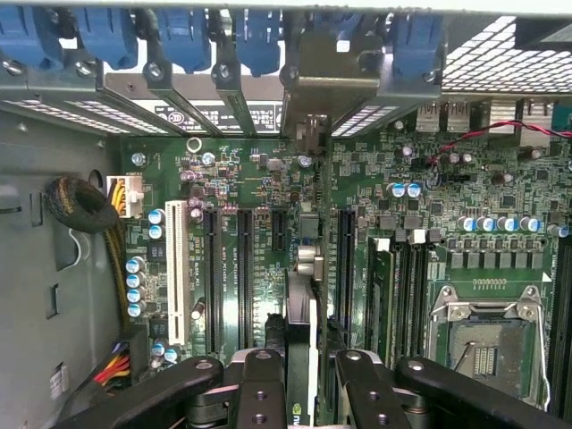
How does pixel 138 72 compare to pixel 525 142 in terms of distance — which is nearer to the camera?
pixel 138 72

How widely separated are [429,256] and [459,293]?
0.032 metres

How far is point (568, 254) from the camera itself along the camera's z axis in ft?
0.730

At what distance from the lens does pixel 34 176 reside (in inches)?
5.72

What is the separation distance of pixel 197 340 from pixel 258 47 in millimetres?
184

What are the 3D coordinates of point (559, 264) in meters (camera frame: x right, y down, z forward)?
(0.177, 0.030, 0.224)

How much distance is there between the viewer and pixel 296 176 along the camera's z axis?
0.215 m

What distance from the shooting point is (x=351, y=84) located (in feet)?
0.344

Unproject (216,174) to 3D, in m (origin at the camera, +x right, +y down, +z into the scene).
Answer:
(-0.041, -0.027, 0.213)

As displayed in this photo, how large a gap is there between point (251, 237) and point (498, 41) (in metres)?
0.153

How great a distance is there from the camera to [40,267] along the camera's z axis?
0.151 meters

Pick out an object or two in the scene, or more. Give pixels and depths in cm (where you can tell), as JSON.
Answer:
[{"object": "gpu", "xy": [301, 313]}, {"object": "green motherboard", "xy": [242, 232], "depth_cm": 21.5}]

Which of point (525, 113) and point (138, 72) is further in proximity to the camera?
point (525, 113)

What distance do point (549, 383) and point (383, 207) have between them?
164 millimetres

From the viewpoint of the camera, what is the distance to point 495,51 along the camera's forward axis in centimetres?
11.9

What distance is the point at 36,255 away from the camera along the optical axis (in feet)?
0.484

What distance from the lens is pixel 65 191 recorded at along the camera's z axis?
0.498 ft

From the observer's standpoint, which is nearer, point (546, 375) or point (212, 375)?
point (212, 375)
